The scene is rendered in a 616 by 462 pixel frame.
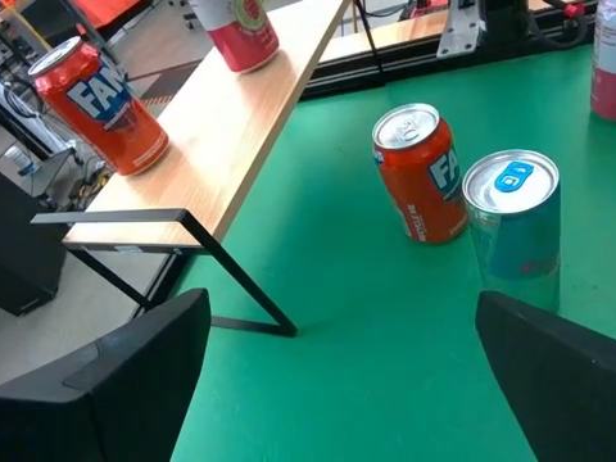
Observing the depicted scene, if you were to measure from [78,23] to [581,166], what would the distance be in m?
4.694

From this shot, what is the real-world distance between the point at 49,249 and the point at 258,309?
7.986ft

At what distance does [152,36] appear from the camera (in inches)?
189.64

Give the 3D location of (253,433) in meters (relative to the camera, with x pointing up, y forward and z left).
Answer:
(-0.174, 0.355, 0.047)

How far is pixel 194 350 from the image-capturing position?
0.095 meters

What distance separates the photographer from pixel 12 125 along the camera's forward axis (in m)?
3.035

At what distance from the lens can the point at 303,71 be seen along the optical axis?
0.420m

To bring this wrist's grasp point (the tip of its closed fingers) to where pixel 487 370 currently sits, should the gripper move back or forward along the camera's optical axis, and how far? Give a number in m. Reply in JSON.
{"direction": "forward", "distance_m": 0.201}

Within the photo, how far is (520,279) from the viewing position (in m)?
0.272

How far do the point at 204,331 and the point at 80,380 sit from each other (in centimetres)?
4.3

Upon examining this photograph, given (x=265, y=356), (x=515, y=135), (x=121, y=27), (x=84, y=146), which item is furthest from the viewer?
(x=121, y=27)

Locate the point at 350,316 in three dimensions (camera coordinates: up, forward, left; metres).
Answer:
(-0.080, 0.391, -0.040)

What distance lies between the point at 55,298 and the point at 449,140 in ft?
7.947

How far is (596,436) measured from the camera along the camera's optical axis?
0.226 feet

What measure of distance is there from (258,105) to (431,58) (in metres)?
0.308

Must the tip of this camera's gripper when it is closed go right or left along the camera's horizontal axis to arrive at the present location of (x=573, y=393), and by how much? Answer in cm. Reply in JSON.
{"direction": "right", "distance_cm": 3.8}

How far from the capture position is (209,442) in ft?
1.206

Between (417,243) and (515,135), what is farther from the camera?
(515,135)

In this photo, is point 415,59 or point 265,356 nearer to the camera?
point 265,356

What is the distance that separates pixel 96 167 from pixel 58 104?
307.4cm

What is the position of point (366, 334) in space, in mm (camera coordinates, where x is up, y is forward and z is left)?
(-93, 372, -52)

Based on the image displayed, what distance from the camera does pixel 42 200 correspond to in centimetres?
284.4

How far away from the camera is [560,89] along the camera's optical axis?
465mm

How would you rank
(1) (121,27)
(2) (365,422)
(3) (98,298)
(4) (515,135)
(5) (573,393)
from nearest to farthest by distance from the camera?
(5) (573,393)
(2) (365,422)
(4) (515,135)
(3) (98,298)
(1) (121,27)

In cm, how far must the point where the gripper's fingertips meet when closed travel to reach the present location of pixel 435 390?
24.8

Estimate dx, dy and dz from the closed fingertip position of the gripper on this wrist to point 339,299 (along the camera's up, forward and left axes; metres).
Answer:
(-0.047, 0.298, -0.021)

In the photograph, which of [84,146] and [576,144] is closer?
[576,144]
